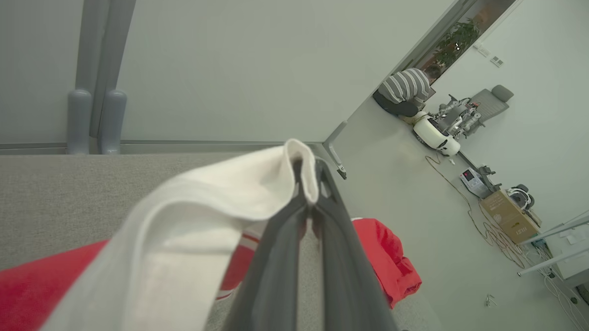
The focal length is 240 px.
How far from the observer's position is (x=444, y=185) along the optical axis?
2250 millimetres

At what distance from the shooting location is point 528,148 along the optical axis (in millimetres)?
2571

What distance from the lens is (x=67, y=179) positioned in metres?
0.226

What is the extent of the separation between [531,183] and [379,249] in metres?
3.405

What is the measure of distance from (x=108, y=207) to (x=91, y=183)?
3.0 centimetres

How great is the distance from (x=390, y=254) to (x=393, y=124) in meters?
2.482

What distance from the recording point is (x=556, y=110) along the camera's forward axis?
95.16 inches

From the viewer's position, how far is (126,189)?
0.260m

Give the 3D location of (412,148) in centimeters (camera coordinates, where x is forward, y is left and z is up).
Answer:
(238.2, -119.5, 17.5)

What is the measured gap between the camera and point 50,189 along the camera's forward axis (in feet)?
0.697

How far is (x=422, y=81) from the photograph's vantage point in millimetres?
2295

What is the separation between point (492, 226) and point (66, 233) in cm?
294.0

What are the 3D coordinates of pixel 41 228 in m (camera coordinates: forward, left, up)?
(0.193, 0.206, -0.052)

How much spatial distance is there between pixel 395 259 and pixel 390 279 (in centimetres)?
6.6

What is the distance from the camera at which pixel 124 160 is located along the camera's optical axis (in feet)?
0.919

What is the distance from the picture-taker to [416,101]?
94.81 inches

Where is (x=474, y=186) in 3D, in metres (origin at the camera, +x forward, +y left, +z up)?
(2.412, -1.872, -0.222)
